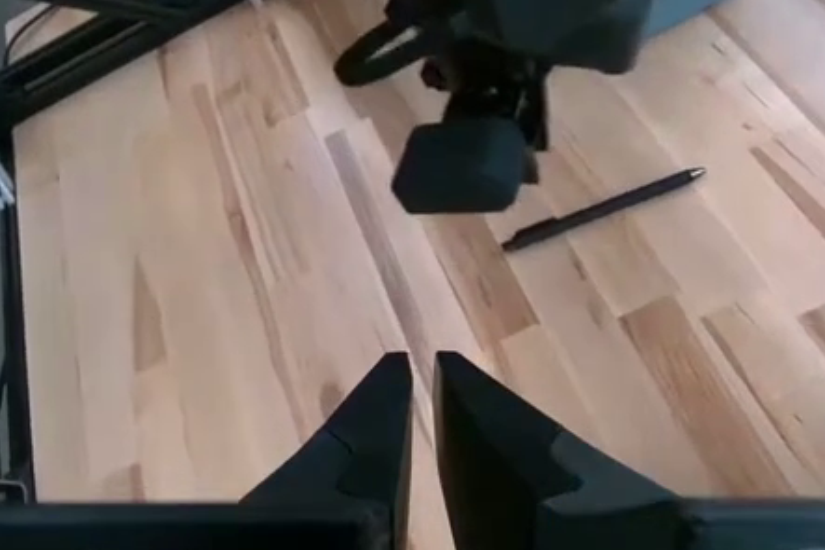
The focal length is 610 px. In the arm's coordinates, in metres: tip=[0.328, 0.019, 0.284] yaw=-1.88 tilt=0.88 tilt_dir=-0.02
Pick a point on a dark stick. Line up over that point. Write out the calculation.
Dark stick: pixel (554, 226)
Where the gripper would land: (547, 521)
Gap right in the picture ≈ 0.030 m
Gap up in the picture ≈ 0.192 m
Picture right, in the arm's axes = (cos(yaw), sin(yaw)) = (cos(-1.88), sin(-1.88)) = (-0.304, -0.953)
Picture up, in the arm's axes = (-sin(yaw), cos(yaw)) = (0.953, -0.304)
Move = gap right × picture right + gap up × picture up = 0.030 × (-0.304, -0.953) + 0.192 × (0.953, -0.304) = (0.174, -0.087) m
Goal = tip + move = (0.328, 0.019) + (0.174, -0.087) = (0.502, -0.068) m
Distance to move = √(0.174² + (-0.087)²) = 0.195 m
Lined up before the move (within 0.02 m)? 0.195 ≥ 0.02, so no
